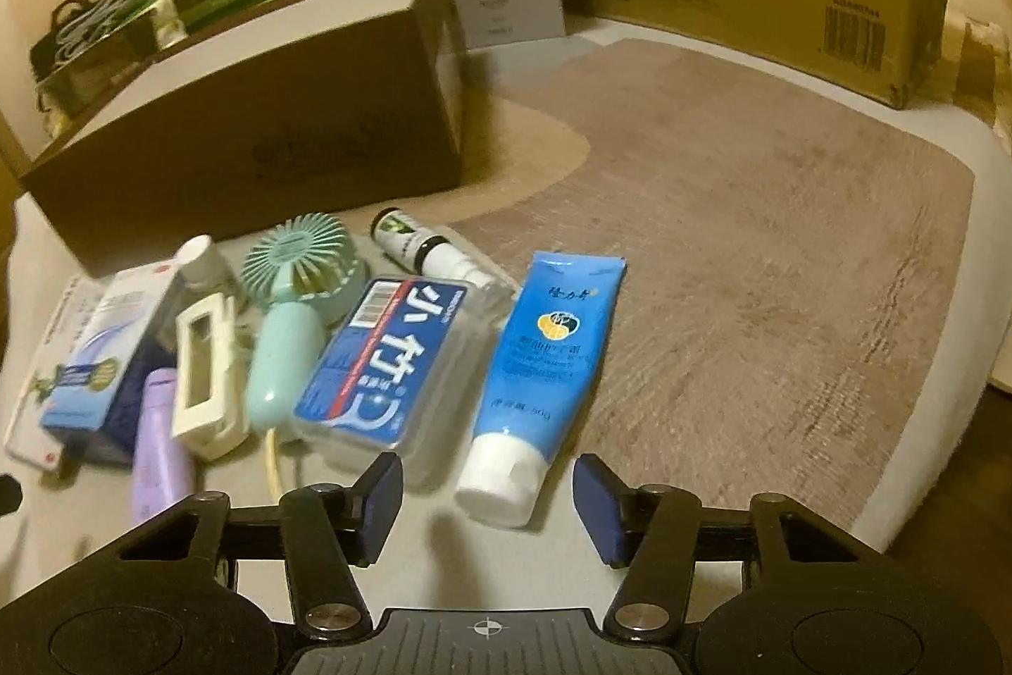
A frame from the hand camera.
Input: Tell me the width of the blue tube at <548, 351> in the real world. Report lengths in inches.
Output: 1.5 in
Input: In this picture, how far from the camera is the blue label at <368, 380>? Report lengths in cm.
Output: 19.4 cm
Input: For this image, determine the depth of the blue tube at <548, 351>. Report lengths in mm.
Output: 212 mm
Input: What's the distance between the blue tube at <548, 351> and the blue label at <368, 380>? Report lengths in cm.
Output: 7.2 cm
